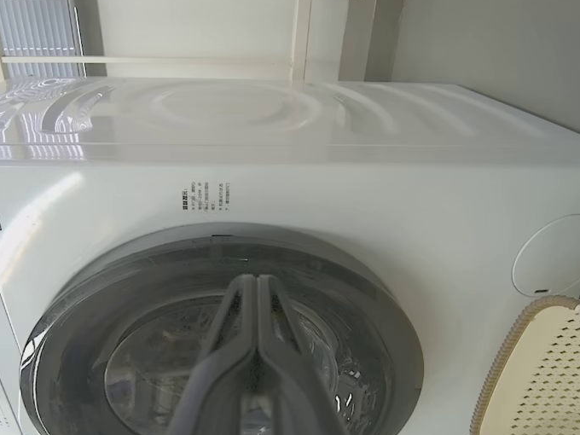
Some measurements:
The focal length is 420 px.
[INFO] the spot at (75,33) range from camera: 97 centimetres
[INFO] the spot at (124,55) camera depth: 101 centimetres
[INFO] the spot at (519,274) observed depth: 47 centimetres
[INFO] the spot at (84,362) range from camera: 43 centimetres
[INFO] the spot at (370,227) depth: 42 centimetres
